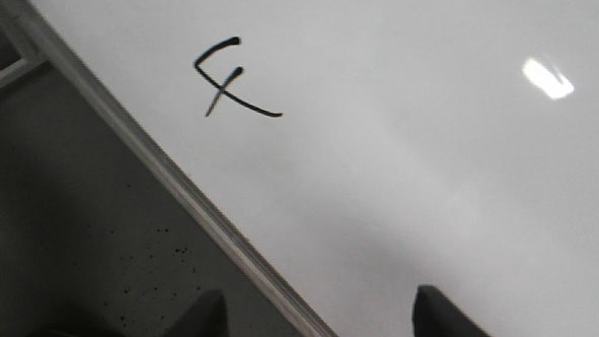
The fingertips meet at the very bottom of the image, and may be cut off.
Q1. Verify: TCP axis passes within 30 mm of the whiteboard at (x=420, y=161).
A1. No.

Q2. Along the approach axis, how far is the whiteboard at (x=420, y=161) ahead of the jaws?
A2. 140 mm.

